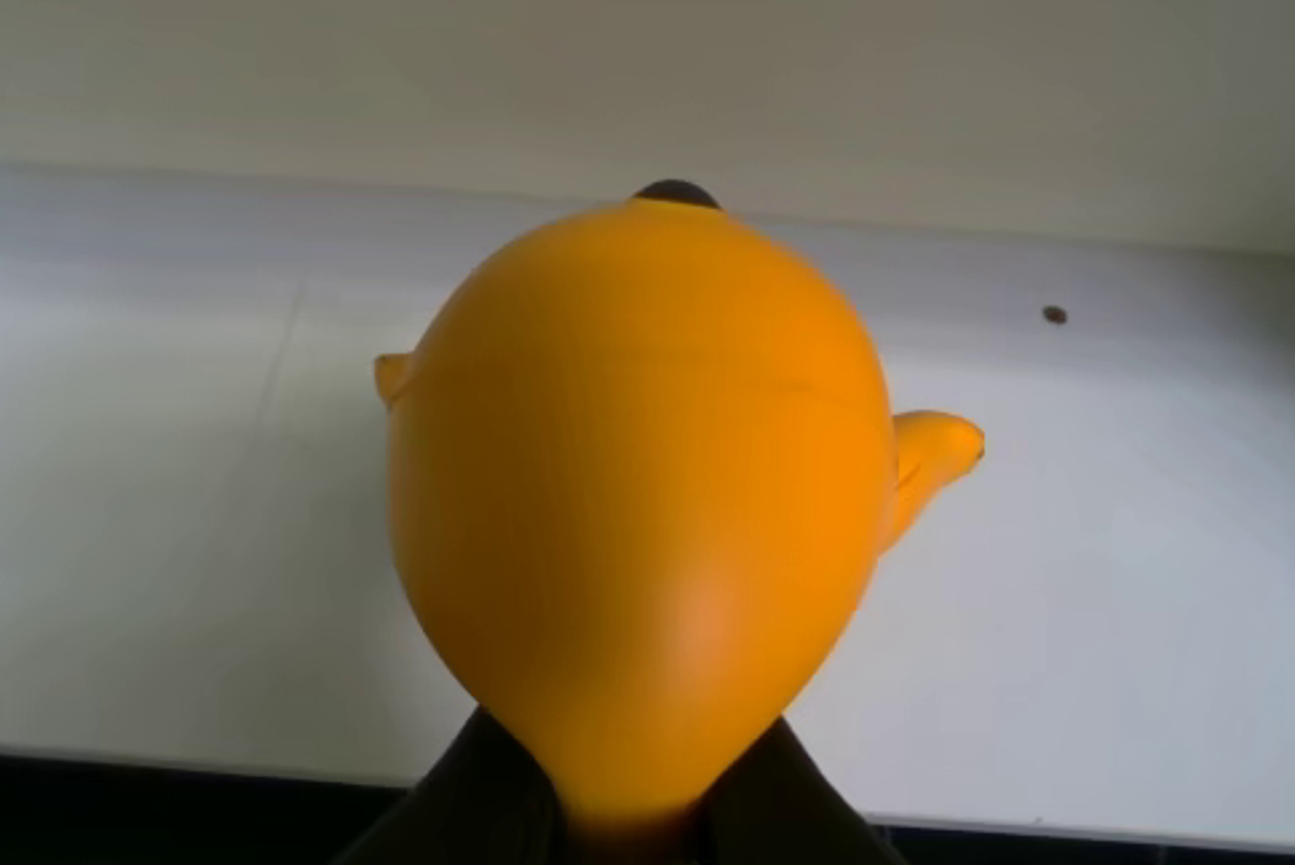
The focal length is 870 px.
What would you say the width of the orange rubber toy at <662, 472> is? I'd put it at 4.9 centimeters.
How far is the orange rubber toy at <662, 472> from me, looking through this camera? About 6.8 centimeters from the camera.
